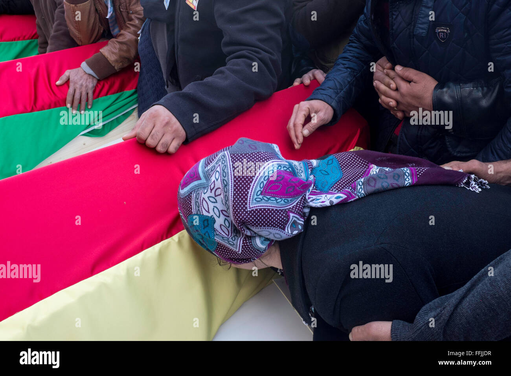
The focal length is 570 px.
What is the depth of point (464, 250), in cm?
104.9
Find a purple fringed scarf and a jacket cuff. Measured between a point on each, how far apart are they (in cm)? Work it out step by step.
Purple fringed scarf: pixel (287, 192), depth ≈ 107.0 cm
Jacket cuff: pixel (447, 102), depth ≈ 128.1 cm
Difference in the image plane ≈ 42.3 cm
Depth difference = 128.1 - 107.0 = 21.1 cm
Straight-line distance = √(difference in the image plane² + depth difference²) = √(42.3² + 21.1²) = 47.3 cm
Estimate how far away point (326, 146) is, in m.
1.50
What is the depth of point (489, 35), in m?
1.20
